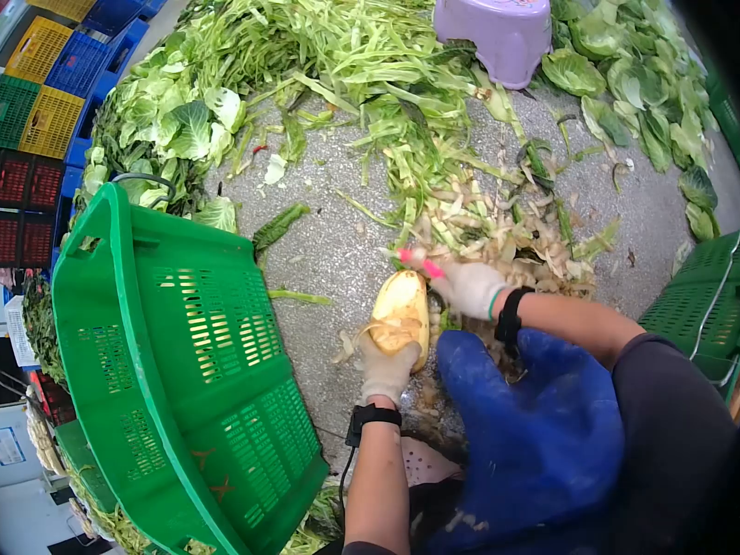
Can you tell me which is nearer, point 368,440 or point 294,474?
point 368,440

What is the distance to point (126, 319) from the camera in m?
0.225

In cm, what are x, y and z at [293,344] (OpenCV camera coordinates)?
(-16.2, 14.5, 58.3)

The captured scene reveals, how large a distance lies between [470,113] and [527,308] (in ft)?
1.305

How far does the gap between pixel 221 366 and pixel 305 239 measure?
30.8 cm

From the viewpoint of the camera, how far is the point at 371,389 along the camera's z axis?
0.394 metres

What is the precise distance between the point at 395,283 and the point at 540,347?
0.839 ft

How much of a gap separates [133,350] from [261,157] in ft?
1.742

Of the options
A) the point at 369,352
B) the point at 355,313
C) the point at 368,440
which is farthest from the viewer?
the point at 355,313

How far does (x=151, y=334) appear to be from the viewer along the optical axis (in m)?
0.249

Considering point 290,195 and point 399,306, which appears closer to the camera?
point 399,306

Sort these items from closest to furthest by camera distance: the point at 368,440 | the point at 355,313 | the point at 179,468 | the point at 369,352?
the point at 179,468, the point at 368,440, the point at 369,352, the point at 355,313

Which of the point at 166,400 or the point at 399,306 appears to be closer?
the point at 166,400

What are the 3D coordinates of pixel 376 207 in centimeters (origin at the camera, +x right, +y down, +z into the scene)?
(1.5, -13.5, 53.8)

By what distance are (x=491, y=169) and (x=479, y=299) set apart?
0.857ft

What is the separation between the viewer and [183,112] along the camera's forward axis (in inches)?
22.46

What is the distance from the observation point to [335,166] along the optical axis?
1.828ft

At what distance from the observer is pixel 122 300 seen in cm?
22.7

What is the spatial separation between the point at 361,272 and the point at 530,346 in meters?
0.338

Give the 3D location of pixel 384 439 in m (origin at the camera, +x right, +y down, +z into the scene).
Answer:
(0.026, 0.216, 0.337)

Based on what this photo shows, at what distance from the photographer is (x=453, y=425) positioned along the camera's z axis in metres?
0.496

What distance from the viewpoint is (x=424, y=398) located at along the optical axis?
51.0cm

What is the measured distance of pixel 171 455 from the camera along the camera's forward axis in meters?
0.214
